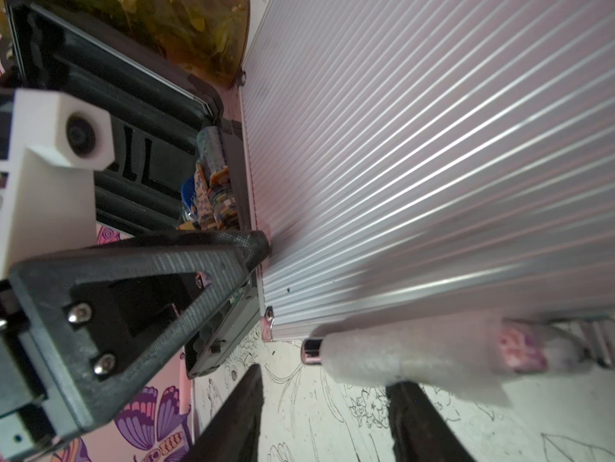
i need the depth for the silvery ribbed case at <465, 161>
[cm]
7.0 cm
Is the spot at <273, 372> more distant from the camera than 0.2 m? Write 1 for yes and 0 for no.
1
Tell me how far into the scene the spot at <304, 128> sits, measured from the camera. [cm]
14.3 cm
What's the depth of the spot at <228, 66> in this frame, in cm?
42.2 cm
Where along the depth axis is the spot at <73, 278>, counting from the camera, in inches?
4.3 in
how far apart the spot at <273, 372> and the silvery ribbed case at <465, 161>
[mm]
294 mm
